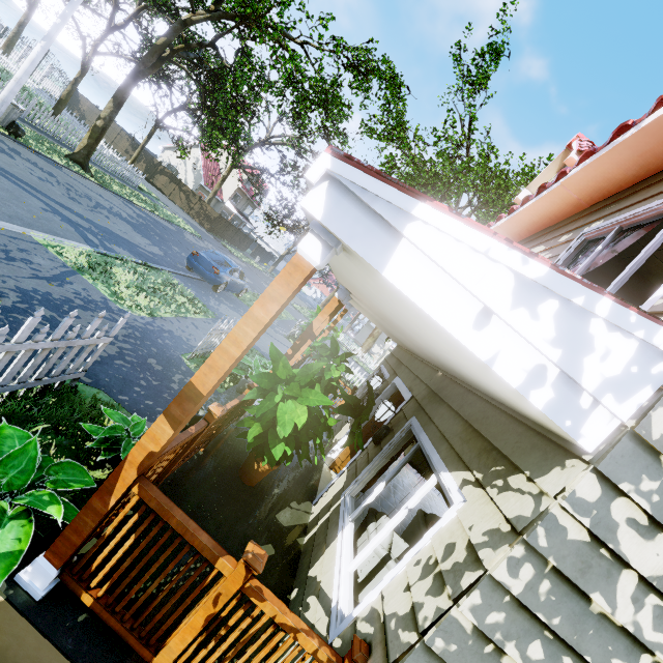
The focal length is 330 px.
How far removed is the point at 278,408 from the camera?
351 centimetres

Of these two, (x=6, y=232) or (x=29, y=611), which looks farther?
(x=6, y=232)

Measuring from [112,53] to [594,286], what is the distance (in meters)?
27.5

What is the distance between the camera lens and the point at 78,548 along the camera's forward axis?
6.75ft

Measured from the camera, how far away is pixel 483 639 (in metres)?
1.71

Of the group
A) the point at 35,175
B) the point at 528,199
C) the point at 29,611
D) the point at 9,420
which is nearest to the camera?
the point at 29,611

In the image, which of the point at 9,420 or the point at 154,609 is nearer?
the point at 154,609

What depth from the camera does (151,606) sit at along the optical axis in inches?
80.0

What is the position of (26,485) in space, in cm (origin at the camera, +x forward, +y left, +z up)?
(228, 210, -106)

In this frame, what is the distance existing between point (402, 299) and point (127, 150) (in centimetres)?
4447

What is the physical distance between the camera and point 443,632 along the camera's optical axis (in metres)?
1.71

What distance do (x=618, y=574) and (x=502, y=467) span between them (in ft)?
2.22

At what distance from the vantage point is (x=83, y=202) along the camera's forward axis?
1162cm

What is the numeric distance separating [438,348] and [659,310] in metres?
1.33

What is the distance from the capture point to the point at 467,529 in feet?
6.54

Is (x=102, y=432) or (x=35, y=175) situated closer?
(x=102, y=432)

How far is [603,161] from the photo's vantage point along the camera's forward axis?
3.75 meters

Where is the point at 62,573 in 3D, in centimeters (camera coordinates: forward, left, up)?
(205, 166, -150)

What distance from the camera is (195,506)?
3416mm

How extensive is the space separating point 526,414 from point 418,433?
1.66 meters

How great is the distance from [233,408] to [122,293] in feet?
16.9

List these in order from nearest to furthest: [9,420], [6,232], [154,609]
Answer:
[154,609], [9,420], [6,232]

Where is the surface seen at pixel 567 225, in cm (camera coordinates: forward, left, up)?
(464, -330, 149)
